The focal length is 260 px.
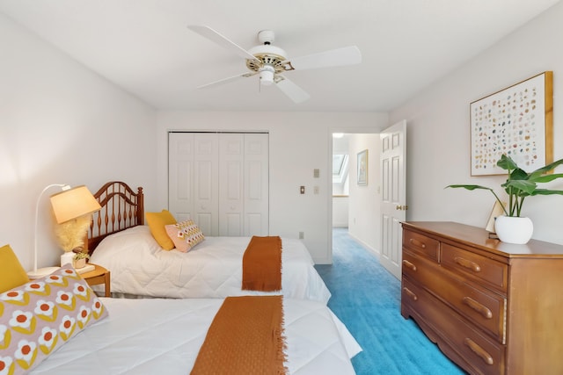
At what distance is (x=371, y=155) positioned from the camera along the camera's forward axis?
4848 millimetres

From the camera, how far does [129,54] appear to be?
2.23m

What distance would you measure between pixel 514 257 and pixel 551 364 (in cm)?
64

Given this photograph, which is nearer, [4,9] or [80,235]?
[4,9]

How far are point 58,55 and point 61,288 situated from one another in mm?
2001

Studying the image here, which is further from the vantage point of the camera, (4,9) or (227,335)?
(4,9)

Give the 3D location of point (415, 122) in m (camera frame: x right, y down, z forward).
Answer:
(1.68, -0.81, 3.25)

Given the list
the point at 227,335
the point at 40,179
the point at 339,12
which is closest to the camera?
the point at 227,335

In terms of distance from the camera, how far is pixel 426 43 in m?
2.05

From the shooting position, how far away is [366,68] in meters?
2.49

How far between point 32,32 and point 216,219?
2.85 m

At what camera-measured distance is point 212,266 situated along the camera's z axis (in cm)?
233

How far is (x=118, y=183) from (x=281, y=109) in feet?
7.80

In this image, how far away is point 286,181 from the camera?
409cm

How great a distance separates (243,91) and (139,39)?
1.30m

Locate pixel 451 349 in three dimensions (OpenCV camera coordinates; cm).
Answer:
(120, 114, 183)

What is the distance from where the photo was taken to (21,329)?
40.5 inches

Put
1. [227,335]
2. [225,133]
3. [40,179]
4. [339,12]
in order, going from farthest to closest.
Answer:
[225,133]
[40,179]
[339,12]
[227,335]

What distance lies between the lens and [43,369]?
101cm

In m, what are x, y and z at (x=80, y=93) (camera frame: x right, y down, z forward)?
(-1.88, -0.88, 2.43)

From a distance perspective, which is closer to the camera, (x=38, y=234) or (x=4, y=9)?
(x=4, y=9)

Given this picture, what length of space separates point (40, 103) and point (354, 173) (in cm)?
533

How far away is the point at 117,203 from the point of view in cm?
302
